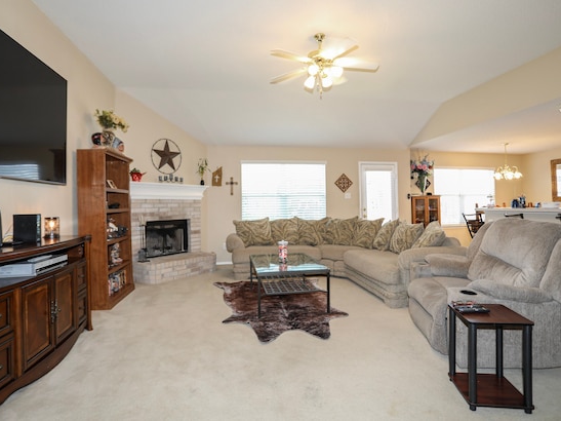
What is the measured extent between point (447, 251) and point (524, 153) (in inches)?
257

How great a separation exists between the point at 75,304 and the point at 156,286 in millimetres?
1990

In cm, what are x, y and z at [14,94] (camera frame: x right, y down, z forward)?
(-200, -87, 239)

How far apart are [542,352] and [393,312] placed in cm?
140

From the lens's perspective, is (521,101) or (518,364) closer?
(518,364)

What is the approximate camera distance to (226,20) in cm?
300

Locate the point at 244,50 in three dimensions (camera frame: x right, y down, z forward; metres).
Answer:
(-0.41, -1.81, 3.59)

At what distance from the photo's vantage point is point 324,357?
2.43m

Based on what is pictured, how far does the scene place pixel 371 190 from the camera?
281 inches

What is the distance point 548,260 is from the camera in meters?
2.22

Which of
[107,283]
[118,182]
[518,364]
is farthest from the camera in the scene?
[118,182]

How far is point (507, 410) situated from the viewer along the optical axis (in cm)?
179

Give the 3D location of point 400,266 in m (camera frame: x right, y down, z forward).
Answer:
(1.37, 0.64, 3.59)

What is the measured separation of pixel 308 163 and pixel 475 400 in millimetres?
5572

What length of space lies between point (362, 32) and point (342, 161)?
3921 mm

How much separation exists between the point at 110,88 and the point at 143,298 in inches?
116

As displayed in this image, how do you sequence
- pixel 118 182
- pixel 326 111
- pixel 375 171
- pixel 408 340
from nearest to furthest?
pixel 408 340, pixel 118 182, pixel 326 111, pixel 375 171

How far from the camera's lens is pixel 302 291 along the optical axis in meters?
3.46

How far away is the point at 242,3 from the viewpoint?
277 centimetres

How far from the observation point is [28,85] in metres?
2.54

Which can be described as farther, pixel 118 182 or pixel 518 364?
pixel 118 182

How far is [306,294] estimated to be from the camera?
417 cm

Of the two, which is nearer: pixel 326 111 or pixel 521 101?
pixel 521 101
